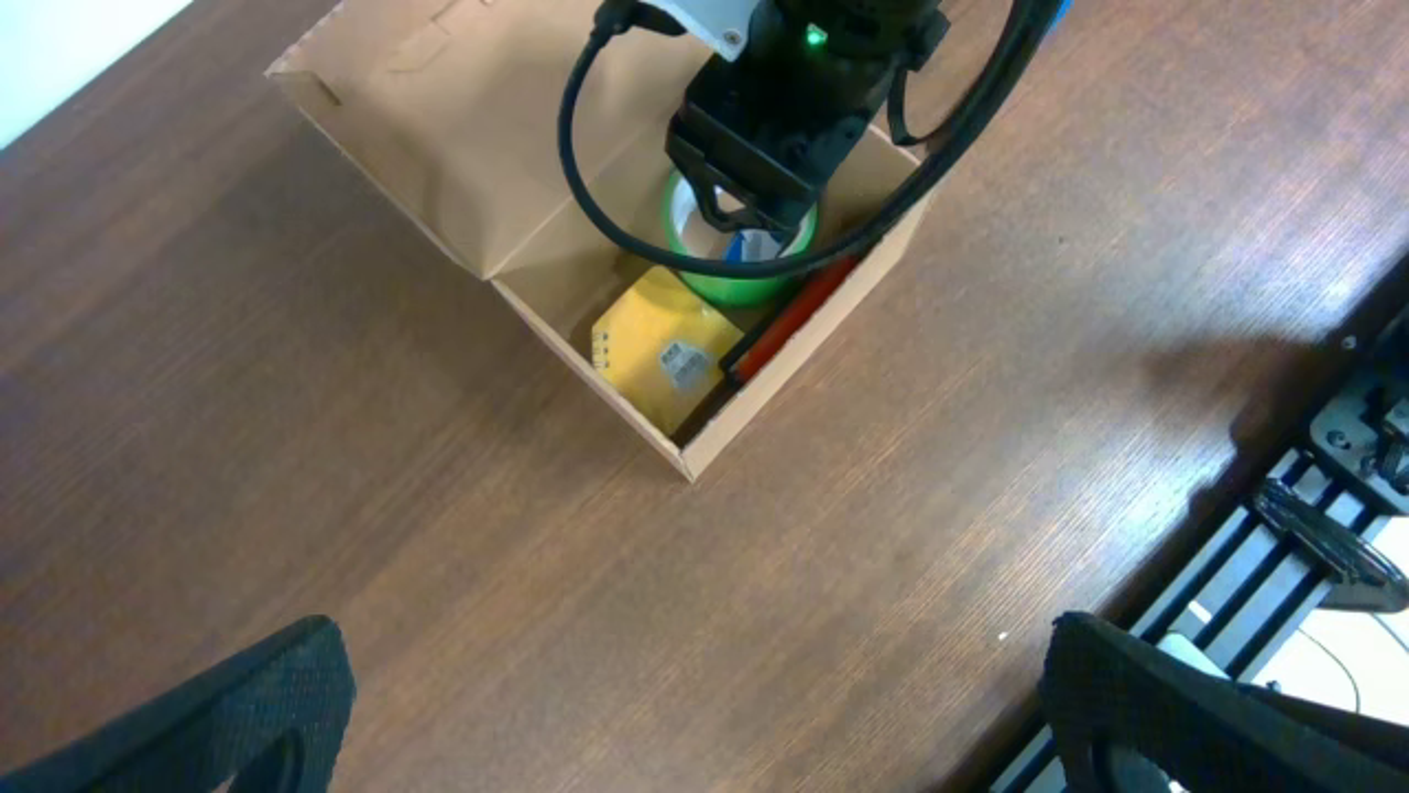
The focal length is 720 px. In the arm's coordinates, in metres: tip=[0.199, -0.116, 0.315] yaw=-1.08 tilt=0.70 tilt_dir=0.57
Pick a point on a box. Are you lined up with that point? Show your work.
Box: at (423, 78)
Spot straight below the gripper: (739, 589)
Gap right in the picture ≈ -0.165 m
Gap up in the picture ≈ 0.264 m
Picture right, in the arm's axes = (cos(yaw), sin(yaw)) = (cos(-1.08), sin(-1.08)) = (0.471, -0.882)
Picture up, in the arm's axes = (-sin(yaw), cos(yaw)) = (0.882, 0.471)
Move = gap right × picture right + gap up × picture up = -0.165 × (0.471, -0.882) + 0.264 × (0.882, 0.471) = (0.155, 0.270) m
New position = tip + move = (0.199, -0.116) + (0.155, 0.270) = (0.354, 0.154) m
Length of the move = √(0.155² + 0.270²) = 0.311 m
Lined up (within 0.02 m)? 0.311 ≥ 0.02, so no
